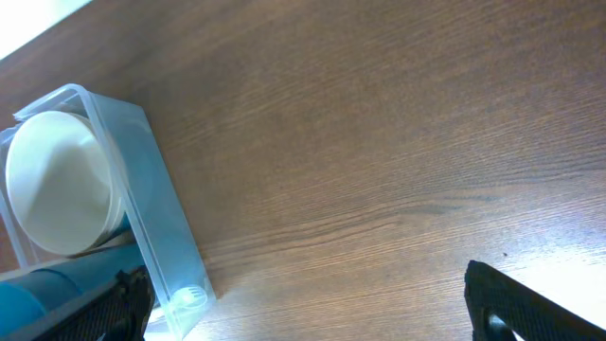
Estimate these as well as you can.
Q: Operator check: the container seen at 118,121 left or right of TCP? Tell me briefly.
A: Left.
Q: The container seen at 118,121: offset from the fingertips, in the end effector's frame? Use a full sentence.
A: It's 21.6cm to the left, 2.7cm down and 27.8cm forward in the gripper's frame.
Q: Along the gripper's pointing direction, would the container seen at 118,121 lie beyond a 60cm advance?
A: nope
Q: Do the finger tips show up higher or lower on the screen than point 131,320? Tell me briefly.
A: In the 2D image, the finger tips appear higher than point 131,320.
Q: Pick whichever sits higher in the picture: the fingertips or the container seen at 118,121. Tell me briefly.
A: In the picture, the container seen at 118,121 appears higher than the fingertips.
